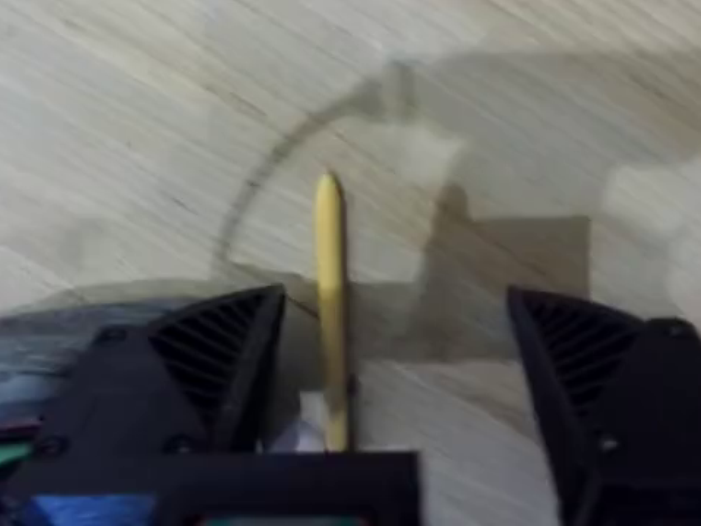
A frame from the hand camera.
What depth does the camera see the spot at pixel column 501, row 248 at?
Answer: 20.4 centimetres.
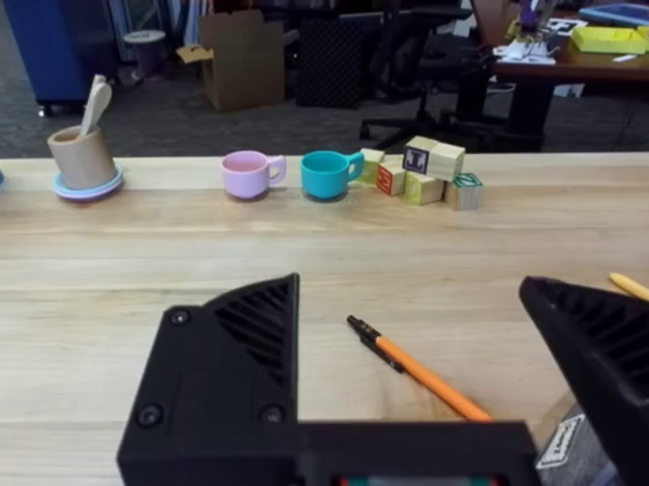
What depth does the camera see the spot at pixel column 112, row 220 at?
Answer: 52.8 centimetres.
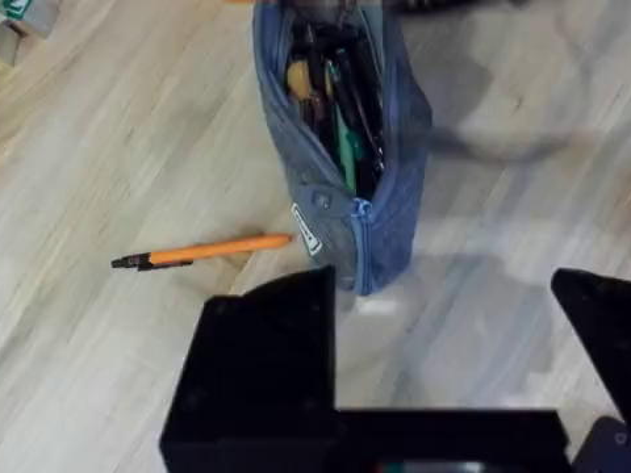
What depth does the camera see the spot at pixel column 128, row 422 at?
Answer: 38.3 centimetres.
